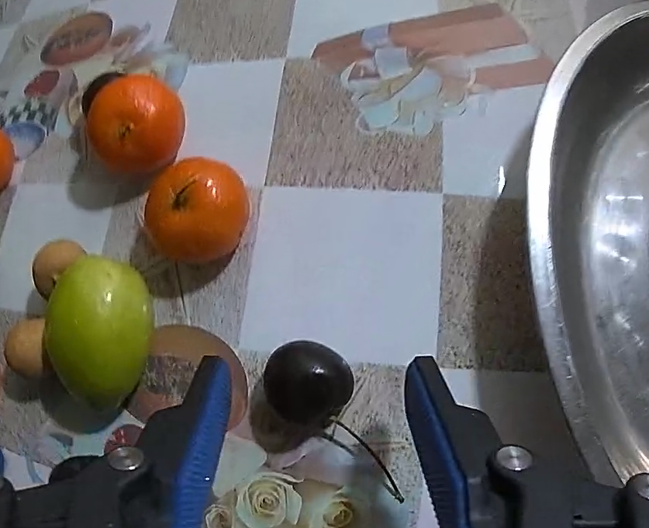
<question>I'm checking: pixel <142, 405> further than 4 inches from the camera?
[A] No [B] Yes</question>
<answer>B</answer>
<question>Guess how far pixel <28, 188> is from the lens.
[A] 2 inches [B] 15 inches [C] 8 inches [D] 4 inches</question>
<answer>C</answer>
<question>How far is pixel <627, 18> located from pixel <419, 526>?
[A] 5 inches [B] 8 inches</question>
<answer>B</answer>
